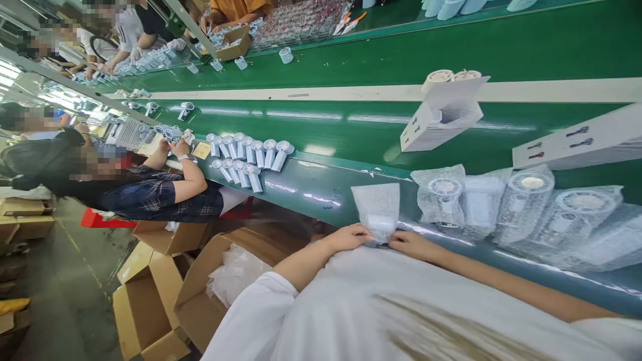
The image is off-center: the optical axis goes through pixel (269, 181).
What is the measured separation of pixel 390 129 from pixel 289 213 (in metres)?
1.021

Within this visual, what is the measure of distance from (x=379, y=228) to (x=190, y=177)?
788 millimetres

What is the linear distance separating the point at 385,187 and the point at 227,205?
81.9 cm

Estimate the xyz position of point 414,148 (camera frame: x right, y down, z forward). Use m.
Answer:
(0.431, -0.131, 0.468)

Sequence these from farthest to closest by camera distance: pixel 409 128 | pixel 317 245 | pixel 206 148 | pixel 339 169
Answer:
1. pixel 206 148
2. pixel 339 169
3. pixel 409 128
4. pixel 317 245

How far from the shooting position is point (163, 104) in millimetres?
1164

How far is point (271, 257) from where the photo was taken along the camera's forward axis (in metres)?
0.682

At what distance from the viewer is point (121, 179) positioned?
0.738 metres

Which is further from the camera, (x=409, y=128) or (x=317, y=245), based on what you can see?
(x=409, y=128)

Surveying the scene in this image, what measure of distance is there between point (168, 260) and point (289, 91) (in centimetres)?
177.6

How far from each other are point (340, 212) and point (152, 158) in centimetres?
107.4

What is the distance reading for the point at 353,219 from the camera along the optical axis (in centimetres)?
50.3

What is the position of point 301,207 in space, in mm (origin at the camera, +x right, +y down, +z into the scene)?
(118, 125, 583)

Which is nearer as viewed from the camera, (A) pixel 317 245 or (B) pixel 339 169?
(A) pixel 317 245

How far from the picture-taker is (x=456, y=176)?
1.265 ft

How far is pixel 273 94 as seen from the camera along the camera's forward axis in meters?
0.756

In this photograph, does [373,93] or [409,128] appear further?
[373,93]

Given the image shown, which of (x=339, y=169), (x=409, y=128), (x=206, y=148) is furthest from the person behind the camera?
(x=206, y=148)

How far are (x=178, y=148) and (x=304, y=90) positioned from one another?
70.5 centimetres

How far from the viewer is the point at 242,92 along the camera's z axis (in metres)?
0.883

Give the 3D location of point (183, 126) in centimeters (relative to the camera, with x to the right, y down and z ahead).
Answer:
(-59.6, -50.8, 109.0)

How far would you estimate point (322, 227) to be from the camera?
4.134 ft

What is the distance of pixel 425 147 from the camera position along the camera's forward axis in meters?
0.451
